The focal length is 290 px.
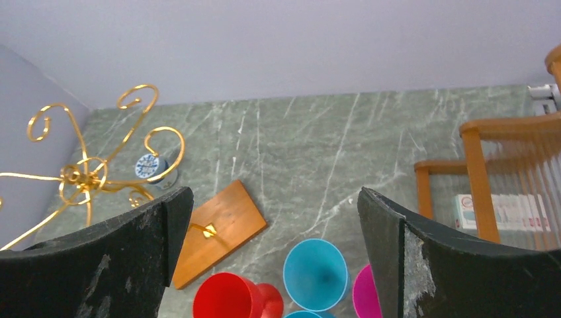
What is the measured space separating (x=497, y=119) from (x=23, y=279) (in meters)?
0.466

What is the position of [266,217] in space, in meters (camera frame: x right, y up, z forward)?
(-0.039, -0.120, 0.577)

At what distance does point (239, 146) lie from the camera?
0.668 metres

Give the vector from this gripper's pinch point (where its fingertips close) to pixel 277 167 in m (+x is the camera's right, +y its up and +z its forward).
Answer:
(-0.012, -0.002, 0.470)

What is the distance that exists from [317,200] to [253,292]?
24.1cm

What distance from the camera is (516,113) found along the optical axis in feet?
1.784

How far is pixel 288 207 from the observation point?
575mm

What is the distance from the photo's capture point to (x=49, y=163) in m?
0.756

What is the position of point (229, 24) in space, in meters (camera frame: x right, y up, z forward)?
(-0.103, 0.247, 0.529)

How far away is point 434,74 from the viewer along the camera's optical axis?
574 millimetres

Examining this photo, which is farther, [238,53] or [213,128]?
[213,128]

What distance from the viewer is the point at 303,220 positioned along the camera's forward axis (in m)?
0.556

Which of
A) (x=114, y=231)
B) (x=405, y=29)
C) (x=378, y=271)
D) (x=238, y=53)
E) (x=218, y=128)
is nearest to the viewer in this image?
(x=114, y=231)

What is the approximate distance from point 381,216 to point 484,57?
56.1 cm

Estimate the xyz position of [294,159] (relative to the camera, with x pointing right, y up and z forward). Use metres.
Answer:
(0.020, -0.005, 0.617)

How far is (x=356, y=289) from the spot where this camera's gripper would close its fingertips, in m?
0.252

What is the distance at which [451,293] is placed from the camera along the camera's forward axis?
68 millimetres

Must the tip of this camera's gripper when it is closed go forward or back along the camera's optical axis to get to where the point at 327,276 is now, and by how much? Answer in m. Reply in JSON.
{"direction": "forward", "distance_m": 0.301}

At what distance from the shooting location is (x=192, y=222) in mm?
591

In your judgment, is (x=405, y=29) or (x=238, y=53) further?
(x=238, y=53)

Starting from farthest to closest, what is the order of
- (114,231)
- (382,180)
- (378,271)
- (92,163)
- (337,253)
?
(92,163) → (382,180) → (337,253) → (378,271) → (114,231)

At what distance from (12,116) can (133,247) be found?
852 mm

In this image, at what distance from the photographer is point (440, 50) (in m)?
0.518

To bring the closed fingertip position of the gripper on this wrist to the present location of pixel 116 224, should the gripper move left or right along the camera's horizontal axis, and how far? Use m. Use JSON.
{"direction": "left", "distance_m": 0.051}

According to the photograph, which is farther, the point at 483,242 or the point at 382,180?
the point at 382,180

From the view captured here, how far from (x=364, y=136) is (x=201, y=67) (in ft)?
1.284

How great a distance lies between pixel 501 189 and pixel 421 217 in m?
0.487
